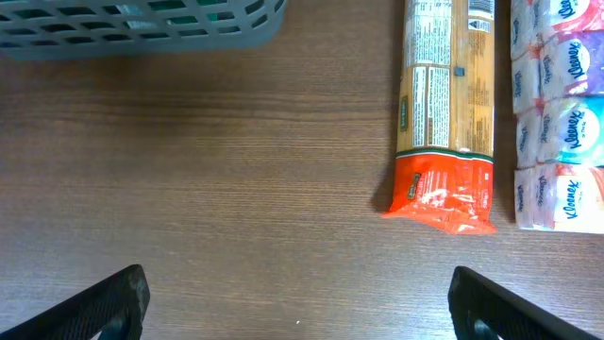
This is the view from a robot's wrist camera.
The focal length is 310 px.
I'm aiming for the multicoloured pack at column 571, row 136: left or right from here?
Right.
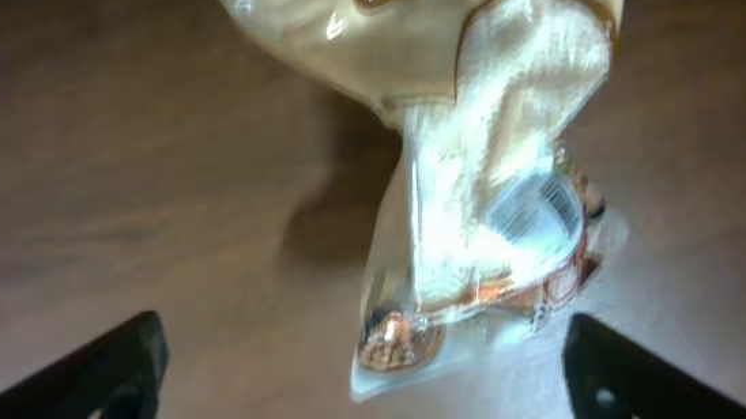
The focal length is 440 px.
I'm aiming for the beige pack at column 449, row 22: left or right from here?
Right.
